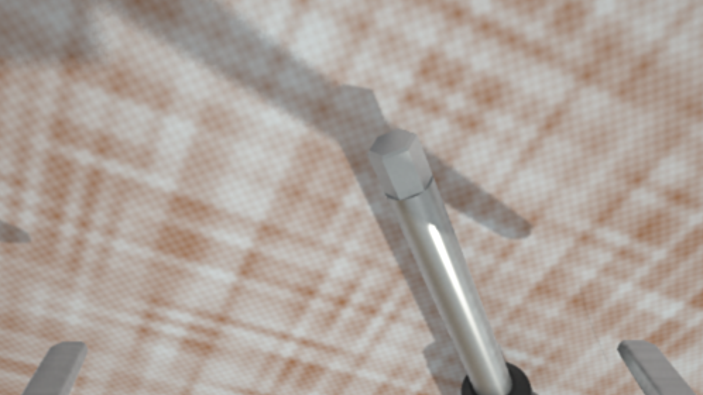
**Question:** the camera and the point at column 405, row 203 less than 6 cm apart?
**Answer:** No

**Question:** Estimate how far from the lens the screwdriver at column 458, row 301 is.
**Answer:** 11.3 cm

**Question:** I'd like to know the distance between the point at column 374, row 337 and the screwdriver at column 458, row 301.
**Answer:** 3.5 cm

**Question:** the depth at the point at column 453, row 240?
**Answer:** 10.7 cm

